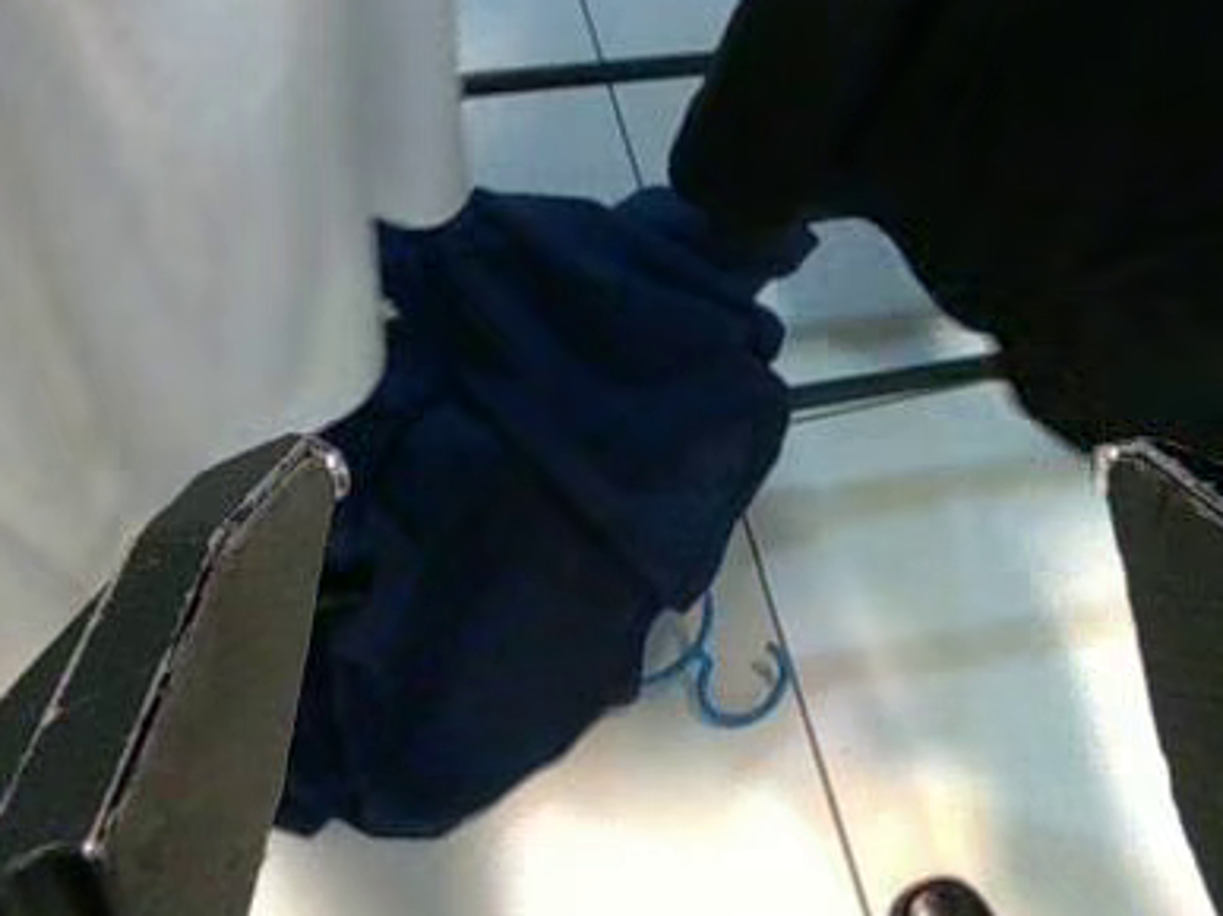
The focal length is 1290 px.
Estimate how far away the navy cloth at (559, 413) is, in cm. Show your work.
True size ≈ 32.7 cm
Edges: (504, 794), (590, 200)
Apparent size = √((590 − 504)² + (794 − 200)²) = 600 px
Depth = focal length × true size ÷ apparent size = 1290 × 32.7 ÷ 600 = 70.3 cm
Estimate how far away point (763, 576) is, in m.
0.786
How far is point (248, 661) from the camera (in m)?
0.088
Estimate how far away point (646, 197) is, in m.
0.755
